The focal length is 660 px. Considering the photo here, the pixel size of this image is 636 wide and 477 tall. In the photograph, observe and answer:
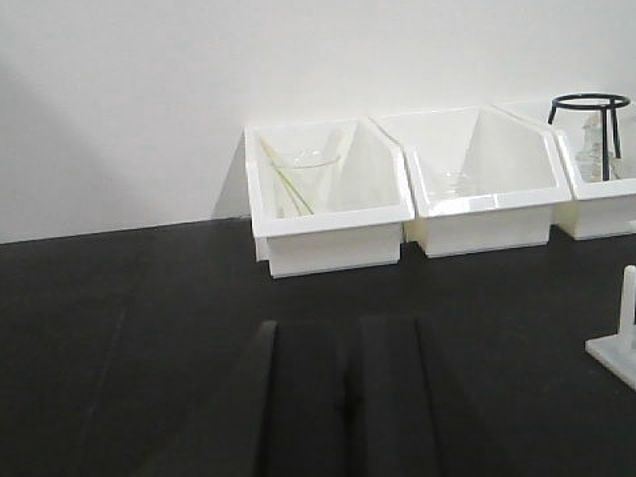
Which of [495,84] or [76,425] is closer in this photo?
[76,425]

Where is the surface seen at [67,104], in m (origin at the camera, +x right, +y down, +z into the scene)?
(-0.294, -0.158, 0.779)

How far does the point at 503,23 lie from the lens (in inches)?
31.69

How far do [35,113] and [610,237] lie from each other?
25.94 inches

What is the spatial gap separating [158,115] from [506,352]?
50.6cm

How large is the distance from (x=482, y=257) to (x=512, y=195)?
2.77 inches

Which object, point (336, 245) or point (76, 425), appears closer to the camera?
point (76, 425)

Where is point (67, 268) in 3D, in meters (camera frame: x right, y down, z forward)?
(-0.271, 0.032, 0.729)

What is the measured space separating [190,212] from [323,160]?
0.600 feet

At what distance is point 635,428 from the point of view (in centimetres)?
40.3

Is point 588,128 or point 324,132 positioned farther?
point 324,132

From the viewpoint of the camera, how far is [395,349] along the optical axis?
103 mm

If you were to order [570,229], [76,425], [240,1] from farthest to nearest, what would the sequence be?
[240,1] → [570,229] → [76,425]

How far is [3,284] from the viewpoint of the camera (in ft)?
2.301

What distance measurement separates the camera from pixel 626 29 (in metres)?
0.827

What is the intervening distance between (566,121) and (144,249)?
0.507 meters

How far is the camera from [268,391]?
9.5 centimetres

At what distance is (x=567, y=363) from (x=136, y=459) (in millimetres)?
300

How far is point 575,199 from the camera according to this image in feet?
2.102

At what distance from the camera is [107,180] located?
32.12 inches

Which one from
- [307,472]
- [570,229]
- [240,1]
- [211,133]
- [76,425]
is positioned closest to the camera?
[307,472]

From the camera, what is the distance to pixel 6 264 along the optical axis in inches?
29.64

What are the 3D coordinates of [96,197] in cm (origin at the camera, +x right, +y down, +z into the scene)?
(-27.2, -5.1, 82.2)
